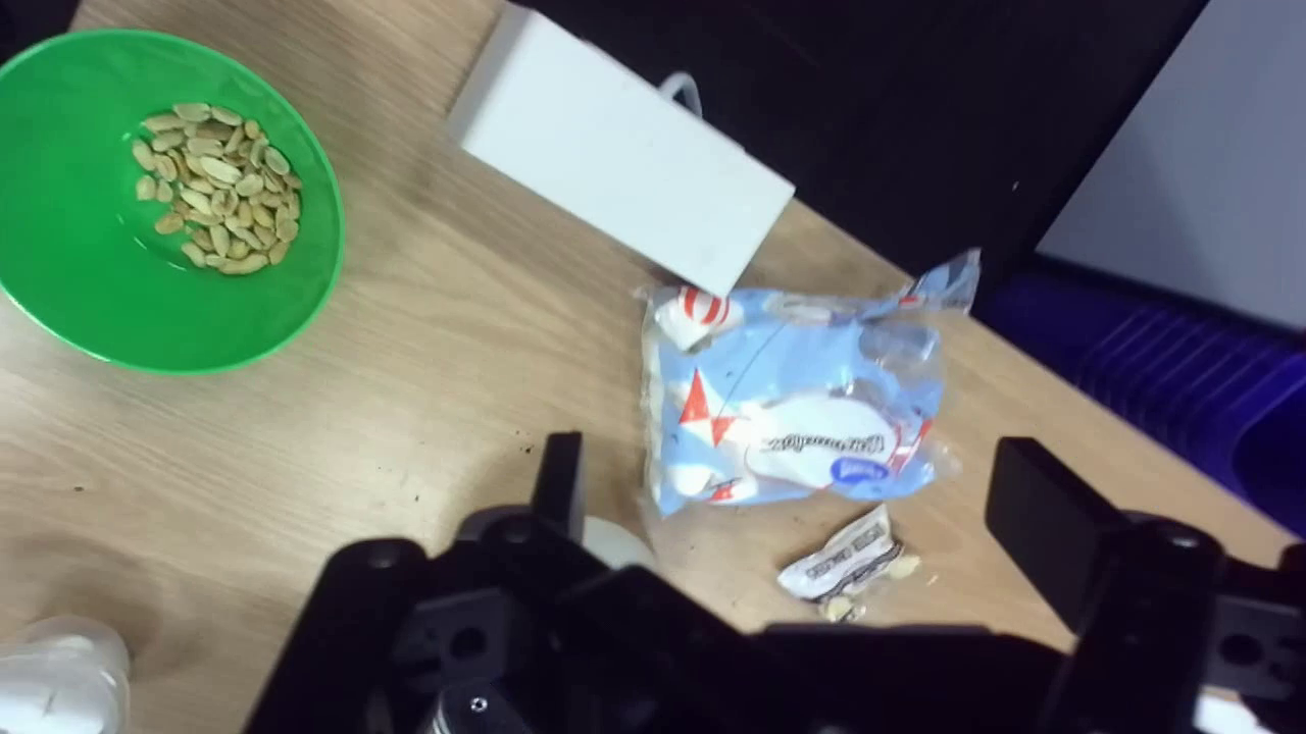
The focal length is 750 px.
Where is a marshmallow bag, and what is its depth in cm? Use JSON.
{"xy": [791, 378], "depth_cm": 43.6}
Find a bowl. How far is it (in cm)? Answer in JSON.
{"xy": [102, 278], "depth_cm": 37.2}
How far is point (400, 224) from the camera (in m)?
0.428
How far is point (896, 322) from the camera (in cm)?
46.9
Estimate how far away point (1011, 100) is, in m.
1.289
